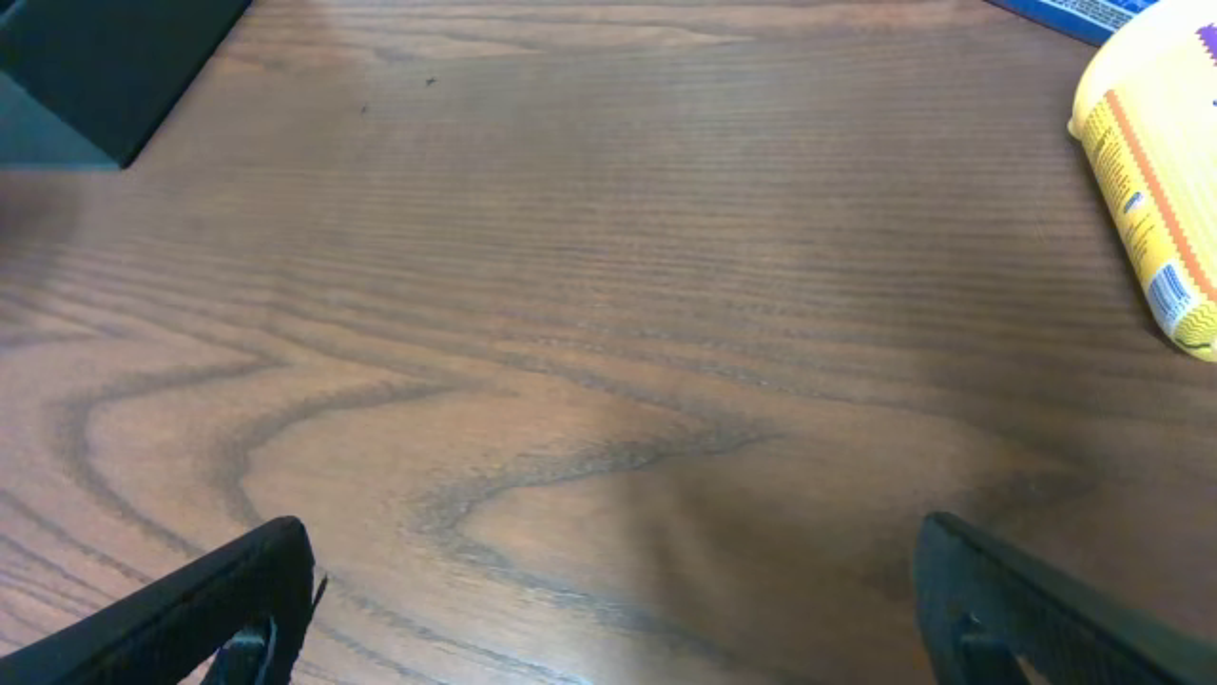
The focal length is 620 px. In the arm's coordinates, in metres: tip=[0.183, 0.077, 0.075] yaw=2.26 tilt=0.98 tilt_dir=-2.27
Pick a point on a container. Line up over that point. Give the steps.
Container: pixel (1143, 124)
Spot straight below the gripper: (685, 623)
Error right in the picture ≈ 0.135 m
Error up in the picture ≈ 0.114 m
Picture right, in the arm's axes = (cos(yaw), sin(yaw)) = (cos(2.26), sin(2.26)) = (-0.636, 0.772)
Picture up, in the arm's axes = (-sin(yaw), cos(yaw)) = (-0.772, -0.636)
Move = error right × picture right + error up × picture up = 0.135 × (-0.636, 0.772) + 0.114 × (-0.772, -0.636) = (-0.174, 0.032) m
New position = tip + move = (0.183, 0.077) + (-0.174, 0.032) = (0.009, 0.109) m
Distance to move = √((-0.174)² + 0.032²) = 0.177 m
Already lined up (within 0.02 m)? 0.177 ≥ 0.02, so no
